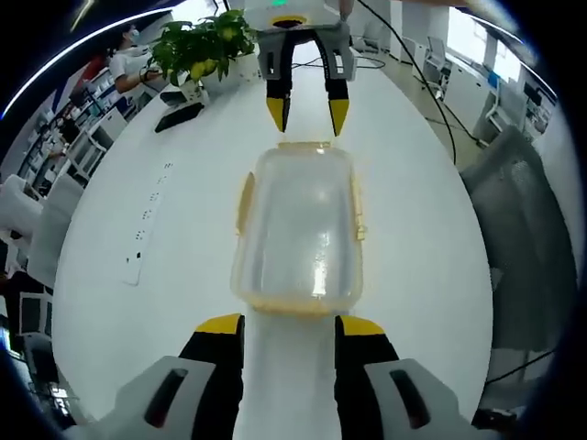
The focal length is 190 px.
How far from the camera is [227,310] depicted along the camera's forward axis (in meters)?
0.211

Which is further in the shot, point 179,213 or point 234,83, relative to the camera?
point 234,83

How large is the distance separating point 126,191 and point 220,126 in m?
0.291

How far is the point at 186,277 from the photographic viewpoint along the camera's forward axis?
23.6 cm

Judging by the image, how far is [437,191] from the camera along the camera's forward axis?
246 mm

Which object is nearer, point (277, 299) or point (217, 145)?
point (277, 299)

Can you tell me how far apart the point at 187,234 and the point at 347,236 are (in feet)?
0.749

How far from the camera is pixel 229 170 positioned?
1.024ft

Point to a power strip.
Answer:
(147, 225)

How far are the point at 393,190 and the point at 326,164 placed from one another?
112 millimetres

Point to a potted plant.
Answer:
(206, 41)

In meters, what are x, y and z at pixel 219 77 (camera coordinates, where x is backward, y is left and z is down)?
(-0.408, 0.202, -0.435)

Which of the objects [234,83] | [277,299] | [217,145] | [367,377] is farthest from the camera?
[234,83]

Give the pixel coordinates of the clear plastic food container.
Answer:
(298,229)

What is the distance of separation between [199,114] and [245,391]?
24.82 inches

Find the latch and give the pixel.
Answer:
(358, 211)

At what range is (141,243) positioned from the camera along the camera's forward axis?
10.74 inches

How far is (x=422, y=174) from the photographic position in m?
0.264

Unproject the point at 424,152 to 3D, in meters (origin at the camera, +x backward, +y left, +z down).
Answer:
(-0.285, -0.258, -0.144)

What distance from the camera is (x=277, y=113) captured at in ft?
0.637

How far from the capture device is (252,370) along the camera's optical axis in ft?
0.573
